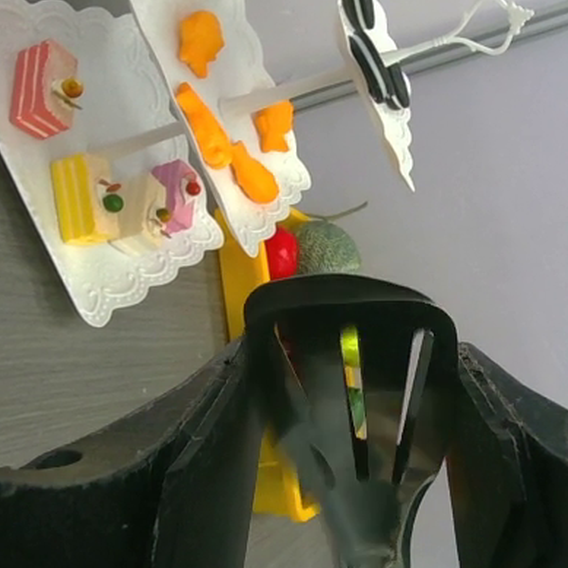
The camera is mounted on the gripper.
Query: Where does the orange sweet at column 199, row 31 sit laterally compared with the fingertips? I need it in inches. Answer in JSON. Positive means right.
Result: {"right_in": -4.6}
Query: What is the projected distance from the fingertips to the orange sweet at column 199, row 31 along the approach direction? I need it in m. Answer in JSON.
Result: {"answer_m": 0.327}
